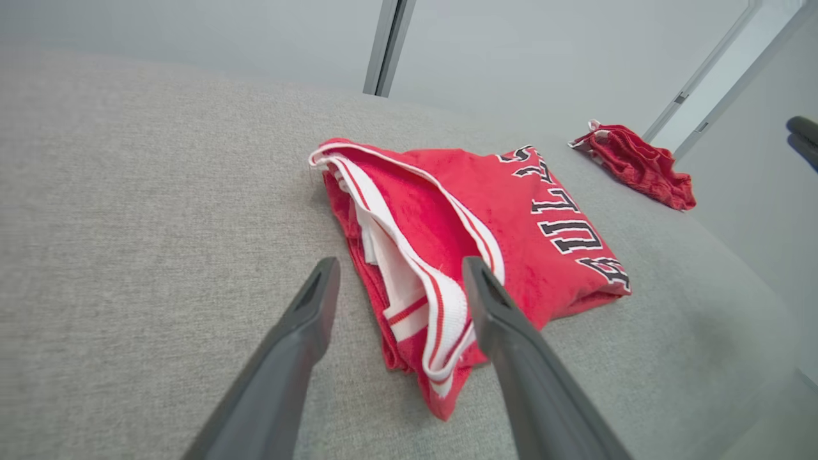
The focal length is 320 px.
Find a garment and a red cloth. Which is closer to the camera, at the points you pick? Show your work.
Garment: pixel (432, 206), depth ≈ 19.2 cm
Red cloth: pixel (637, 161), depth ≈ 46.2 cm
Comparison: 19.2 < 46.2
Closer: garment
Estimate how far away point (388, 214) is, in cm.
16.9
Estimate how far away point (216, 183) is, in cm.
19.6
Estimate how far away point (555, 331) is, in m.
0.210
